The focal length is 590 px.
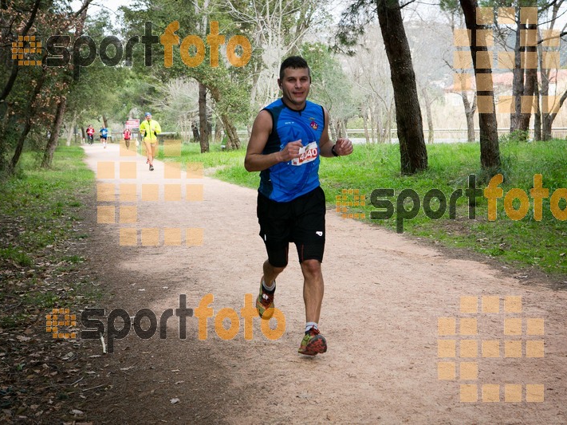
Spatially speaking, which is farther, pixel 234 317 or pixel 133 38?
pixel 133 38

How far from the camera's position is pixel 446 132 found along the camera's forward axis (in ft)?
158

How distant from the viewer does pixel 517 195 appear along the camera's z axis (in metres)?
10.7

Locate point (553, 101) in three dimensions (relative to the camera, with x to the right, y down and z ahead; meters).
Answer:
(13.76, -5.66, 29.69)

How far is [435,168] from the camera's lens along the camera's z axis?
14.8m

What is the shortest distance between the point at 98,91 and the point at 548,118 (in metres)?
25.6

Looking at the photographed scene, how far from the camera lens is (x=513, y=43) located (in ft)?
127

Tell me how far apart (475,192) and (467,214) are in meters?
0.98

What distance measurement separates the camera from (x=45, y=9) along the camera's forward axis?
16.1m

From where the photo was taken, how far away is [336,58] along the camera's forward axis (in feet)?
149

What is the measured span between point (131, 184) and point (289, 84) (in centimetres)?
1468

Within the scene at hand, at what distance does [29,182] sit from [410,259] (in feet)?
44.5

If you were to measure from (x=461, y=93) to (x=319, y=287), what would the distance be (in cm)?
3571

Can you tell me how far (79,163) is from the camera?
29.9 metres

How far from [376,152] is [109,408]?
1711 cm

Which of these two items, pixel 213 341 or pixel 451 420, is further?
pixel 213 341

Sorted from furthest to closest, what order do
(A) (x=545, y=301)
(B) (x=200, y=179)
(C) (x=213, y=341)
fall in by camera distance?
(B) (x=200, y=179), (A) (x=545, y=301), (C) (x=213, y=341)

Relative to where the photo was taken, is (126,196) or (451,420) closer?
(451,420)

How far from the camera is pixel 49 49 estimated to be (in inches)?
694

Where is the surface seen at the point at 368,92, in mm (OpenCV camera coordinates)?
(5956, -8349, 40828)

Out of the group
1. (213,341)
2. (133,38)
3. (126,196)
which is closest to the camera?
(213,341)

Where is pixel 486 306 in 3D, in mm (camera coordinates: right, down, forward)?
(1979, 919, 5692)

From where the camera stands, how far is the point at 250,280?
6876 mm
